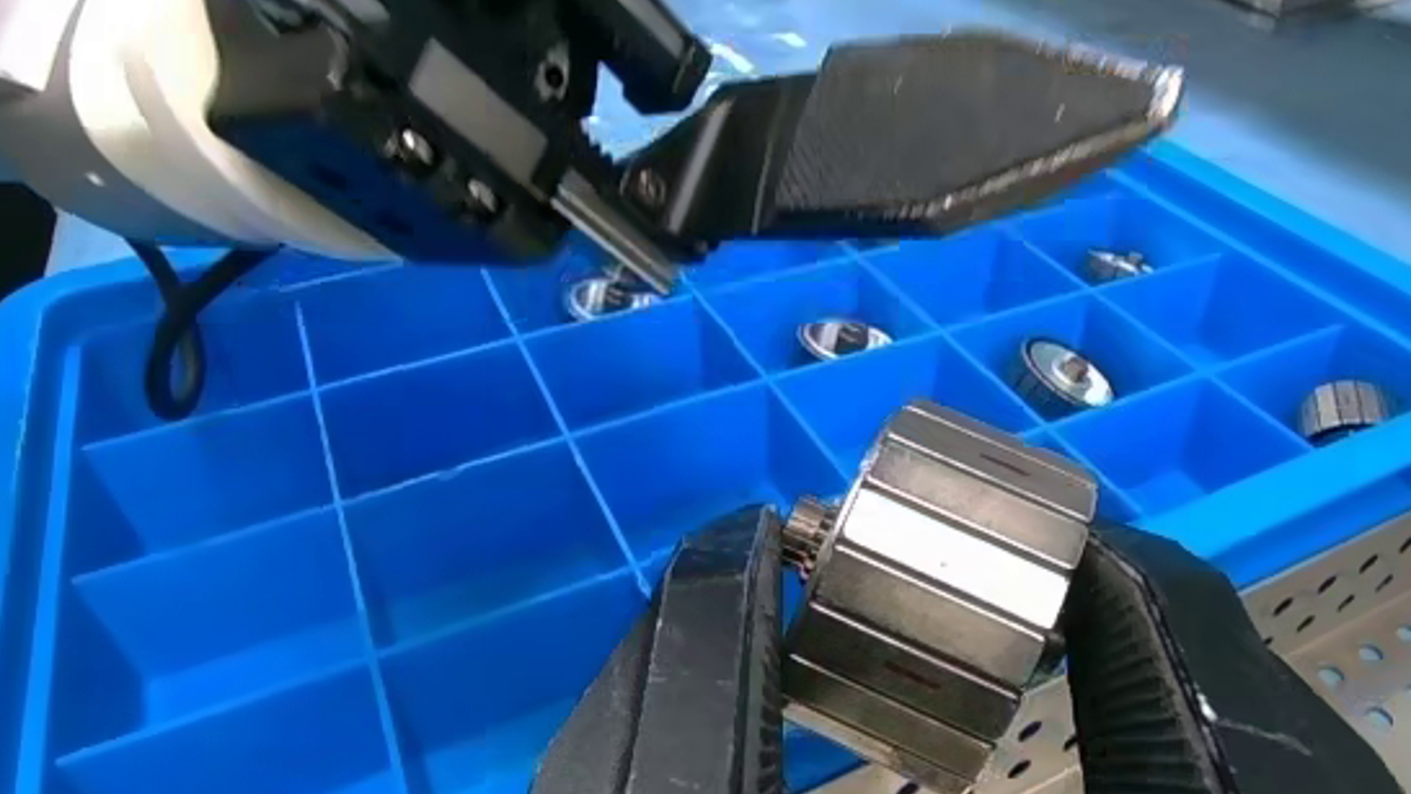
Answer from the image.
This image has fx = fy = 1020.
Considering only width, is the shiny faceted silver metal roller narrow enough to pass between fingers opened to 60 millimeters? (yes/no)

yes

If the robot picked up the blue tray at pixel (303, 622) and set it down at the shiny faceted silver metal roller, would the object move farther from the camera or closer to the camera?

closer

To reach the shiny faceted silver metal roller, does the blue tray at pixel (303, 622) need to go left or right, judging by the image?

right

